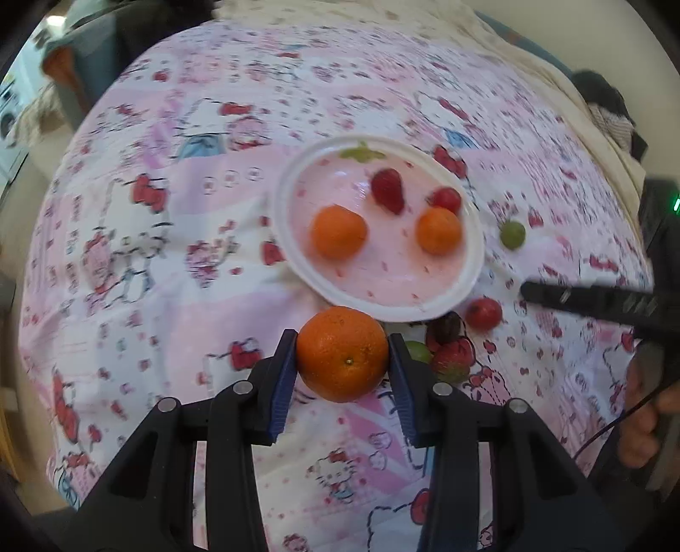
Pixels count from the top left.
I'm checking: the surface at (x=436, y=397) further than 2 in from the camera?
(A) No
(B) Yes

B

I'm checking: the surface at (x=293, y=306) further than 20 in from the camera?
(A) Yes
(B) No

B

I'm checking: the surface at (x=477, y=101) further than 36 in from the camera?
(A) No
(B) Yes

A

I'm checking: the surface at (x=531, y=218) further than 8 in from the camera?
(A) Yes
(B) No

A

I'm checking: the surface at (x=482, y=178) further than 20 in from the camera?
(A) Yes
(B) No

B

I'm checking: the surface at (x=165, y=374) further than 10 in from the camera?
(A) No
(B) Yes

A

